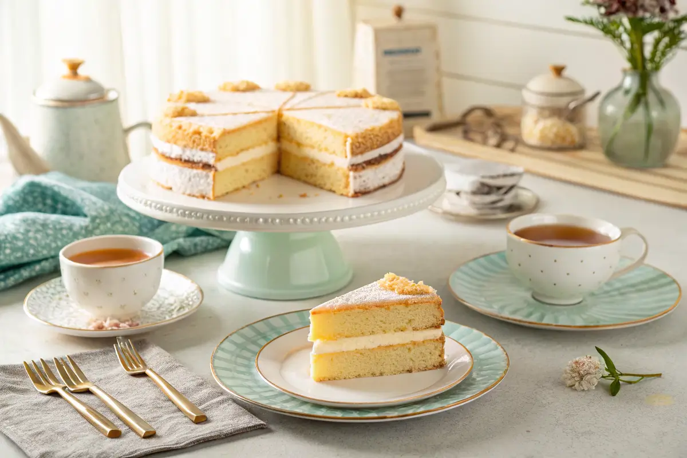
What's the biggest dimension of the striped saucer located at (584,315)? A rough figure will do.
about 194 mm
Which has the bigger maximum extent, the white dessert plate located at (354,392) or the cake stand?
the cake stand
What is the real-world size of the mint green plate under dessert plate located at (274,399) at its longest? A rough figure will do.
about 218 mm
Do you think the layer cake located at (276,138) or the mint green plate under dessert plate located at (274,399) is closer to the camera?
the mint green plate under dessert plate
Check the length of the layer cake located at (276,138). A rough figure will do.
about 232 mm
